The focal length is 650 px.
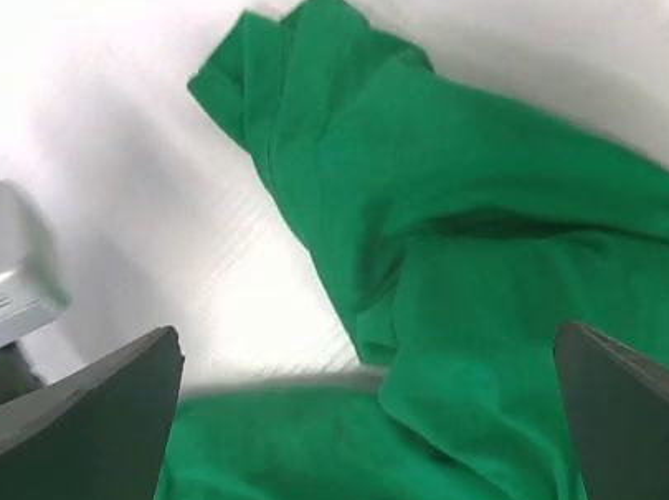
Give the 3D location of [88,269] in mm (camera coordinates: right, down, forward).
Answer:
(-119, 10, 319)

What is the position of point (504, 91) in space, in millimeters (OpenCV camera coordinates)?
(70, -65, 263)

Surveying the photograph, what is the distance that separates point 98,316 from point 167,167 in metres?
0.082

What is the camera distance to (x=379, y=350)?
0.264 metres

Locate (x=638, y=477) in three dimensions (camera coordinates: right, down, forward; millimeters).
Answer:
(50, 37, 101)

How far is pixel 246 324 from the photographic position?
0.300m

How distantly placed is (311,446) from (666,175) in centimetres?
17.4

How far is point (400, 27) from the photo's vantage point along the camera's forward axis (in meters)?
0.271

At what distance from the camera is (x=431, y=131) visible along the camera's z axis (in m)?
0.245

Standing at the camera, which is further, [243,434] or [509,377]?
[243,434]

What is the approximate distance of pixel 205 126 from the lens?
0.974ft

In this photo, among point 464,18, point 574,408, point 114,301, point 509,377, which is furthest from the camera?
point 114,301

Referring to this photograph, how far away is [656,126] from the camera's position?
9.81 inches

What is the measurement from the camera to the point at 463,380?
0.735 feet

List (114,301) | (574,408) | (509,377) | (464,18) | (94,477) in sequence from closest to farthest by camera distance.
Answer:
(94,477), (574,408), (509,377), (464,18), (114,301)

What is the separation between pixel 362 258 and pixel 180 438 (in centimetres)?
11.7

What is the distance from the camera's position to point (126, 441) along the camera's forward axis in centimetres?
11.9

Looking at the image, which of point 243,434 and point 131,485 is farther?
point 243,434

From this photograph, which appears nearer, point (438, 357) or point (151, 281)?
point (438, 357)

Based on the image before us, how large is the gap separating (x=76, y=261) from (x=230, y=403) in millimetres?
104

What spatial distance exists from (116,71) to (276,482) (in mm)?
199

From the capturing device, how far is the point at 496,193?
242 millimetres

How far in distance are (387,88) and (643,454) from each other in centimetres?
18.4
